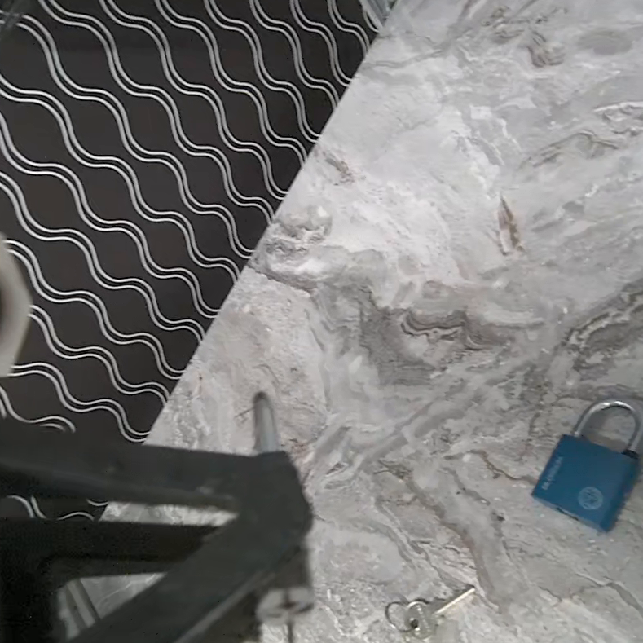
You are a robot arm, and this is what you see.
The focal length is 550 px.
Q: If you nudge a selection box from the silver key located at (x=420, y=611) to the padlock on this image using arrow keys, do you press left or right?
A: right
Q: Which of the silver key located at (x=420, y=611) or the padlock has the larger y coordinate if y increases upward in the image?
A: the padlock
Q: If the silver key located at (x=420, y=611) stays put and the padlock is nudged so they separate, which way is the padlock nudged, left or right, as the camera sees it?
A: right
